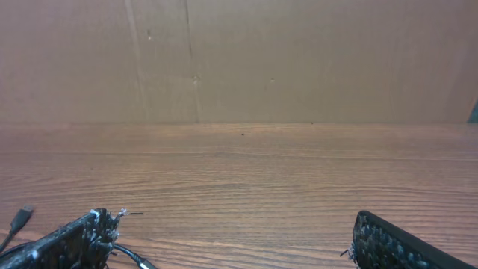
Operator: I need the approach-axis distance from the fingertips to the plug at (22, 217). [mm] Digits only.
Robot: 199
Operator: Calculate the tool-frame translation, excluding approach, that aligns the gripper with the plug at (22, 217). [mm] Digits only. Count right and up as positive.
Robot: [-320, -190]
